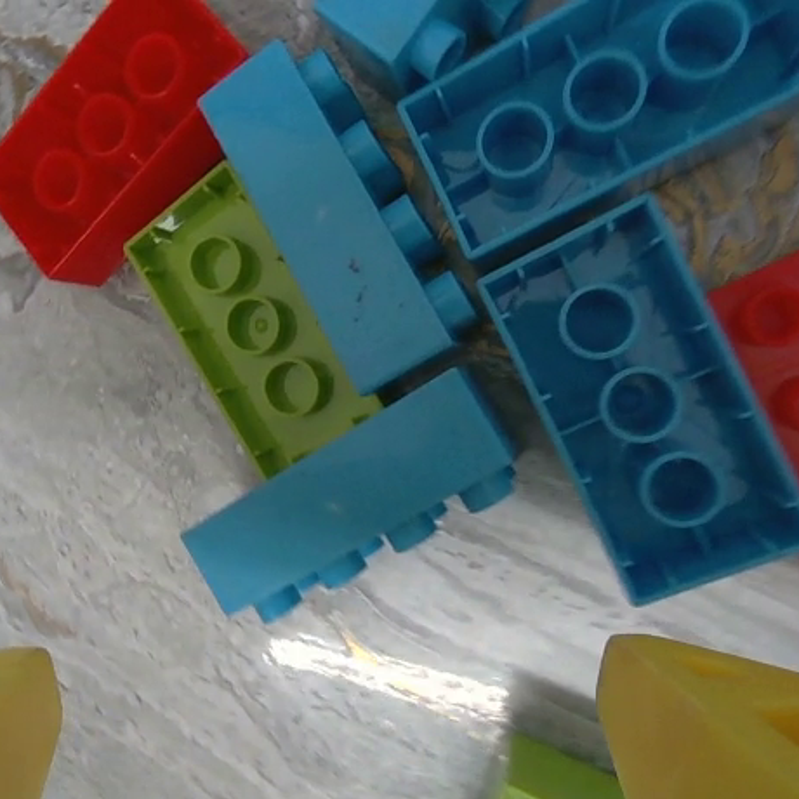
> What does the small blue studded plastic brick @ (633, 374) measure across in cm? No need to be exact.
3
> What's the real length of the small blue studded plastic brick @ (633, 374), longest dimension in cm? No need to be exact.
6
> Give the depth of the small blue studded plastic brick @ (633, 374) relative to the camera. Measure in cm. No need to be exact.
12
